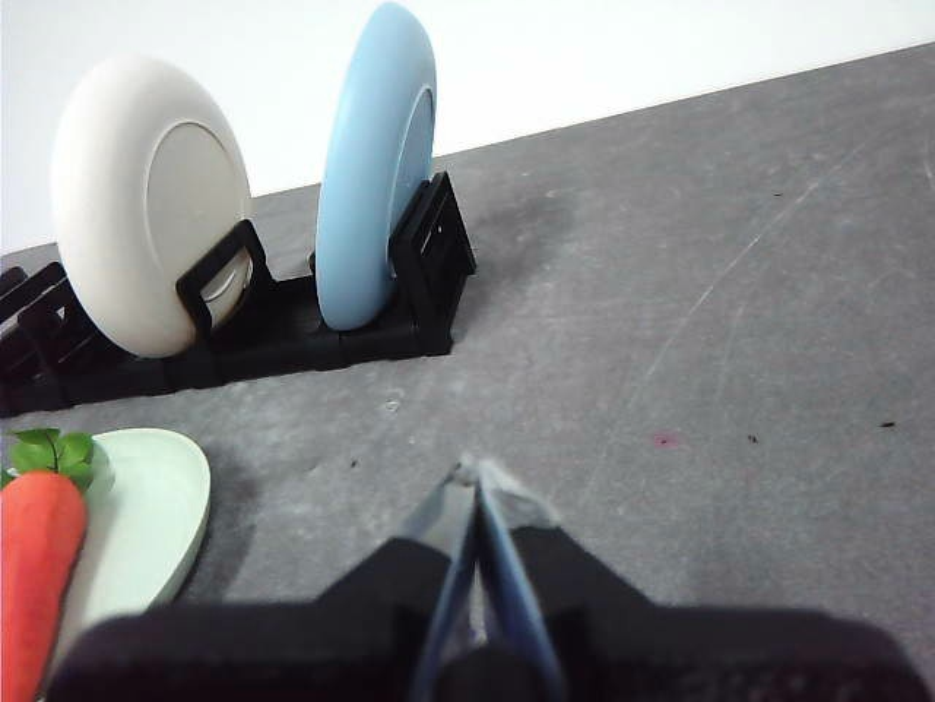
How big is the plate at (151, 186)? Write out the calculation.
Physical size ≈ 16.8 cm
Edges: (89, 314), (193, 80)
Size in pixels = √((193 - 89)² + (314 - 80)²) = 256 px
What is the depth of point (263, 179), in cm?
81.4
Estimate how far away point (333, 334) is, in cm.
42.1
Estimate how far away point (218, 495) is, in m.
0.36
